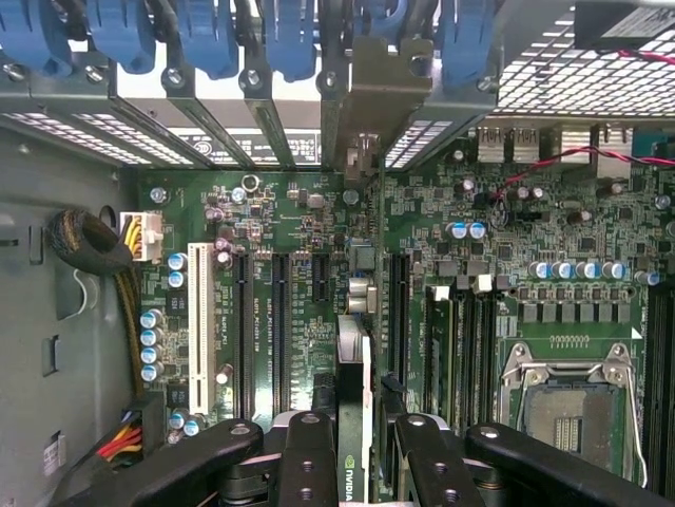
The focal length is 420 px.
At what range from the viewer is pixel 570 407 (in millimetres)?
226

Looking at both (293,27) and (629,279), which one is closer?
(293,27)

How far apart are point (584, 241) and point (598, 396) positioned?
8.6 cm

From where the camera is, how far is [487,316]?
0.727 feet

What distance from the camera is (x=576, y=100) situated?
16.4 centimetres

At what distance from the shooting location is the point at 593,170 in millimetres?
196

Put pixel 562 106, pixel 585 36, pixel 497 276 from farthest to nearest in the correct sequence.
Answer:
pixel 497 276, pixel 562 106, pixel 585 36

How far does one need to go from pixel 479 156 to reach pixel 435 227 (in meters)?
0.042

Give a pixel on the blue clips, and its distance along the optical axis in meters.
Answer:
[290,32], 0.095 meters

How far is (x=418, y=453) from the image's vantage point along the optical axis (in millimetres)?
89

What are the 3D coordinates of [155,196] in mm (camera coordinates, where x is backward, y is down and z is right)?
(-216, -32, -94)

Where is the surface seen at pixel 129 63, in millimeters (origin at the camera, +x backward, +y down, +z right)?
(-101, -48, -51)

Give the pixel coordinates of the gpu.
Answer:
(354,360)

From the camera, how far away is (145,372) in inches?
8.40

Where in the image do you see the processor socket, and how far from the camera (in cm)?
(570, 407), 22.6 cm

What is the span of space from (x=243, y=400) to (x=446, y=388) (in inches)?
4.28

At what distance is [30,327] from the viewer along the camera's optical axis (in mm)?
148

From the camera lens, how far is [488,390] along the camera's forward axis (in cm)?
22.4

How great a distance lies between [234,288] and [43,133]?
108 millimetres

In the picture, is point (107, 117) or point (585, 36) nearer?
point (585, 36)
